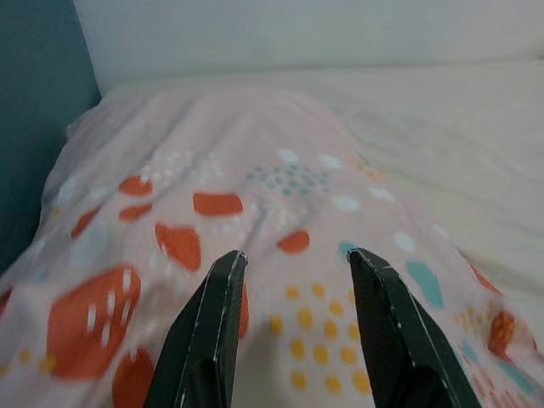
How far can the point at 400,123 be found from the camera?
0.65 meters

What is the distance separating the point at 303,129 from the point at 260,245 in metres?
0.19

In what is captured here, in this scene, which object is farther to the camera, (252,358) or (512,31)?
(512,31)

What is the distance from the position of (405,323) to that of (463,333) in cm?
13.9

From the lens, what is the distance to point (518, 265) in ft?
1.25

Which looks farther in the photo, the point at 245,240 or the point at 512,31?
the point at 512,31

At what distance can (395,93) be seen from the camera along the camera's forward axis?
0.77 m

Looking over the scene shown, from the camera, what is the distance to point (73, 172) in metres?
0.29

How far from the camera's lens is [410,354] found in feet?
0.23

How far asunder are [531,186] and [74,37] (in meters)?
0.76

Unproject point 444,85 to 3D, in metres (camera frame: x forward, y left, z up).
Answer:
(0.815, -0.397, 0.278)

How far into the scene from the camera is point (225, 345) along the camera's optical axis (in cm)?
7.6

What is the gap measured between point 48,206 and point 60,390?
0.18m

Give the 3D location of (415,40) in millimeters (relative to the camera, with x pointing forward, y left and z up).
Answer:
(894, -361, 422)

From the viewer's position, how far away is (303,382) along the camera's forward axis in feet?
0.47

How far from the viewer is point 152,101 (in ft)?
1.30

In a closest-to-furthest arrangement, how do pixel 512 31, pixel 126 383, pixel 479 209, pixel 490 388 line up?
pixel 126 383 < pixel 490 388 < pixel 479 209 < pixel 512 31

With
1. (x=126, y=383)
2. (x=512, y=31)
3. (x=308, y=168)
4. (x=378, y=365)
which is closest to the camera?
(x=378, y=365)

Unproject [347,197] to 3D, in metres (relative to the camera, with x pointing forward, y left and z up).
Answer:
(0.245, -0.051, 0.004)

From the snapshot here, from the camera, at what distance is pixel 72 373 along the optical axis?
134mm

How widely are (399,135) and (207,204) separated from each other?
482 millimetres

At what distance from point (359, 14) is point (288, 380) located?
886mm

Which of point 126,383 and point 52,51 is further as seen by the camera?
point 52,51
